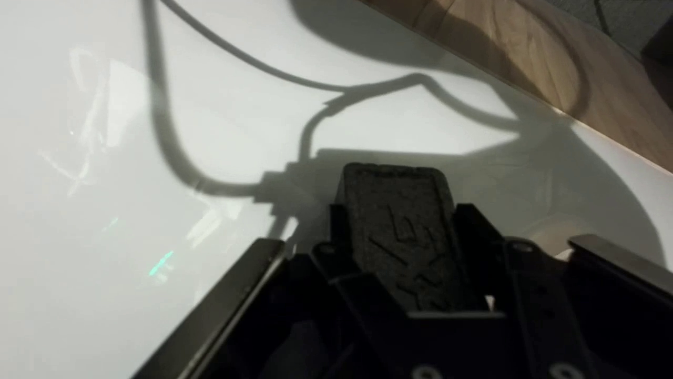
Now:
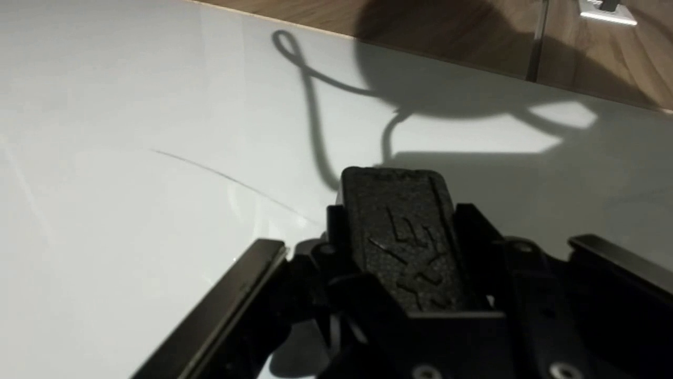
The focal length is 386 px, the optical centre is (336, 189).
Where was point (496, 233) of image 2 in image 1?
on the gripper
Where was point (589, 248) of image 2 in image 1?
on the gripper
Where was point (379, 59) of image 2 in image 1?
out of view
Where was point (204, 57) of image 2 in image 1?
out of view
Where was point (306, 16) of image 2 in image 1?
out of view
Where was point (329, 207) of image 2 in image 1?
on the gripper
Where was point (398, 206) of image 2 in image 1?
moved
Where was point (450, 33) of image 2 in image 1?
out of view
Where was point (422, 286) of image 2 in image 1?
moved
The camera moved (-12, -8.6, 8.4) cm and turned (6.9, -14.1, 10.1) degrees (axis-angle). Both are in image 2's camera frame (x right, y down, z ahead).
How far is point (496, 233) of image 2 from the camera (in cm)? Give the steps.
Same point in image 1: it moves with the camera, so can't triangulate
Depth ≈ 13.8 cm
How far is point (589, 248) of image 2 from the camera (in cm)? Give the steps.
Same point in image 1: it moves with the camera, so can't triangulate
Depth ≈ 12.1 cm
